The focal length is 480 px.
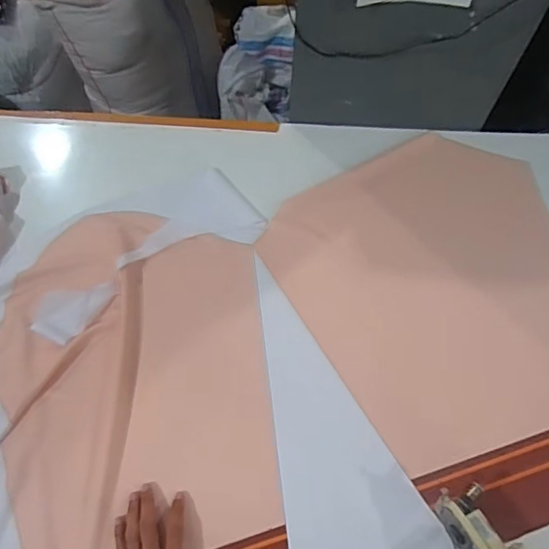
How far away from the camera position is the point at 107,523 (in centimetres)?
54.7

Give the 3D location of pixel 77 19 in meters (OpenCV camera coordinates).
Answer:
(-0.496, -0.629, 1.263)

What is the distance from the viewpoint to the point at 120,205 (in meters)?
0.755

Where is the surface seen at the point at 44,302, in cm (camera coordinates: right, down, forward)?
(-33.3, 4.3, 68.1)

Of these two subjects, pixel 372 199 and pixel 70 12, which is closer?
pixel 372 199

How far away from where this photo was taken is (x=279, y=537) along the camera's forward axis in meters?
0.548

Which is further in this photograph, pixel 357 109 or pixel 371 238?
pixel 357 109

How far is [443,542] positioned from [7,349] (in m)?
0.616

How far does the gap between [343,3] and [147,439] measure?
0.617 m

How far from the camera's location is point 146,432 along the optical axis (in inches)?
23.89

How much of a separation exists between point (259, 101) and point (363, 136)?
0.864 m

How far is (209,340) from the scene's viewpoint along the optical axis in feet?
2.219

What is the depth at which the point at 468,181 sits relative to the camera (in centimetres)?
77.0

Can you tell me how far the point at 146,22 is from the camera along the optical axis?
4.377 feet

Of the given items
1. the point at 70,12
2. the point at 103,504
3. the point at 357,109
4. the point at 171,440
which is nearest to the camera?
the point at 103,504

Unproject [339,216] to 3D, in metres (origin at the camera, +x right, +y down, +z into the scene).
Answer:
(0.096, -0.084, 0.753)

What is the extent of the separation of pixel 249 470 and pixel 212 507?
0.227ft

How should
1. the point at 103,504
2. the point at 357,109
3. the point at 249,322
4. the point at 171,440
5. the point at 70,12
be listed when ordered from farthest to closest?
the point at 70,12 → the point at 357,109 → the point at 249,322 → the point at 171,440 → the point at 103,504

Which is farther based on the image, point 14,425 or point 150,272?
point 150,272

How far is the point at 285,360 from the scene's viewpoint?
0.646m

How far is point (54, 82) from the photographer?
5.035ft

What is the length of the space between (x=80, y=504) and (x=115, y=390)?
0.477 feet

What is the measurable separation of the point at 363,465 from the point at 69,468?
0.373 metres
